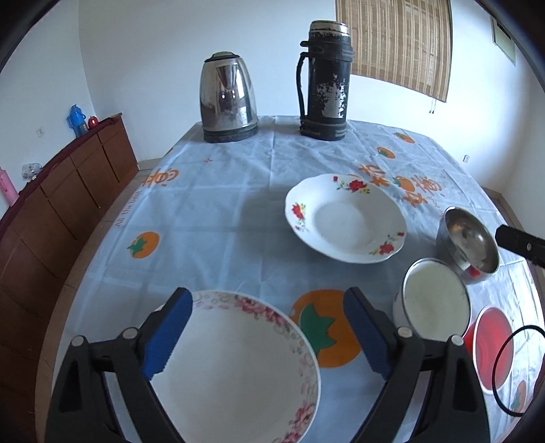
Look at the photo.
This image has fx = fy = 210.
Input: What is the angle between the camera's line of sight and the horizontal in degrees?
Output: 45°
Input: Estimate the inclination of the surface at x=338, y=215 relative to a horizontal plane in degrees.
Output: 0°
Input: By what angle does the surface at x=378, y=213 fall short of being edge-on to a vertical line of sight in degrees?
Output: 57°
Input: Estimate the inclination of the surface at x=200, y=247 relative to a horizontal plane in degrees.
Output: 0°
